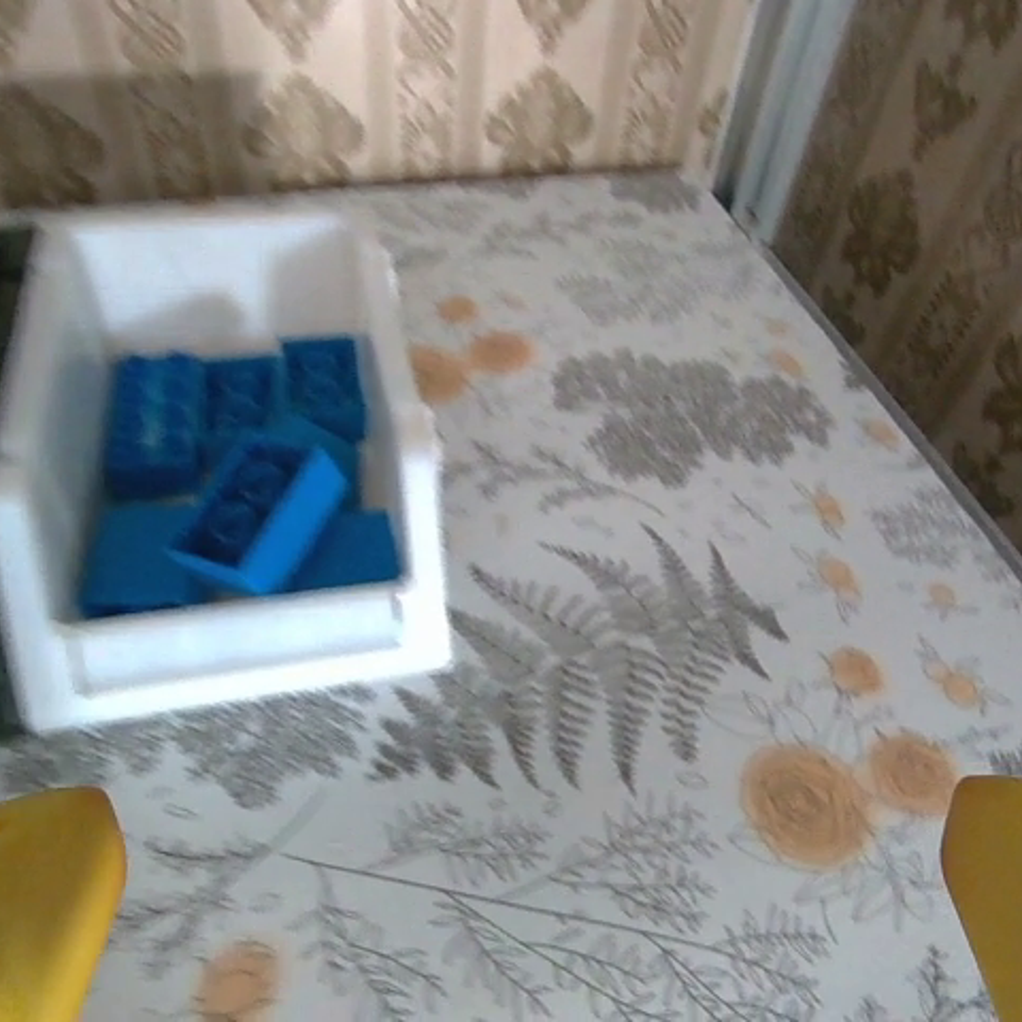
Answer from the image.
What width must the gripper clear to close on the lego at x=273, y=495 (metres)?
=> About 0.037 metres, judging by the image.
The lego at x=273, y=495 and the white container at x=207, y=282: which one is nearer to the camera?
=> Looks like the lego.
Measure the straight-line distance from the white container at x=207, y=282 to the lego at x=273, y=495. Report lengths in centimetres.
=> About 12.0 centimetres apart.
